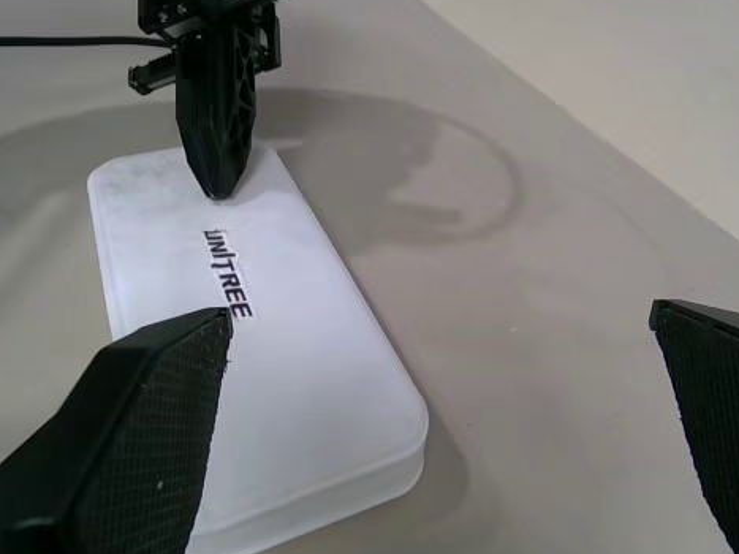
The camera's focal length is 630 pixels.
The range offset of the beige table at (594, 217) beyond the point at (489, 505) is 12cm.
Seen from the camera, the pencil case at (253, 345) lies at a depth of 20cm.
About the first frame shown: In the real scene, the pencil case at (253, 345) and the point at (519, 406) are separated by 9cm, point to point.
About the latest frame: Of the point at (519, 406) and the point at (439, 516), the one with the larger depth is the point at (519, 406).
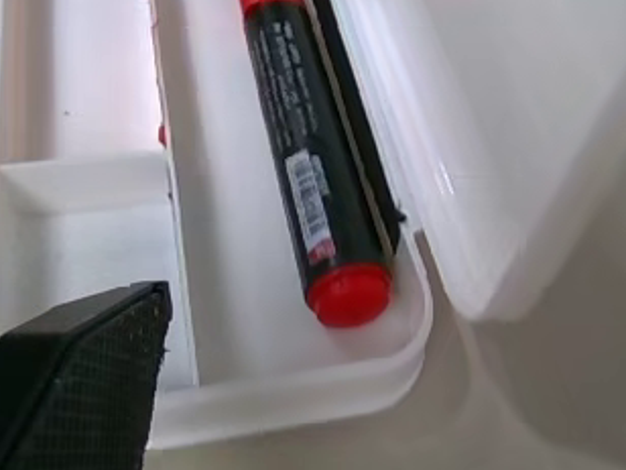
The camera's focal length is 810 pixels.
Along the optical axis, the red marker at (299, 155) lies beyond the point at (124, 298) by 9cm.
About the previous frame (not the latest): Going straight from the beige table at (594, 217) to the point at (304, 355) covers 17cm.
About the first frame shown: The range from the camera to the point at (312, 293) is 22cm.
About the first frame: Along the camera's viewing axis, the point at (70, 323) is 23cm out.
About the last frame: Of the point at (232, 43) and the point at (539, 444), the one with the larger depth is the point at (232, 43).
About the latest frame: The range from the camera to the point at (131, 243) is 19cm.
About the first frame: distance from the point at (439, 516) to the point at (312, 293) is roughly 8cm
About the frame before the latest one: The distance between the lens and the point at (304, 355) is 19cm.
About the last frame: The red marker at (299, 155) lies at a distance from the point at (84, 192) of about 5cm.
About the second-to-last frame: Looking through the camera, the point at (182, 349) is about 8cm away.
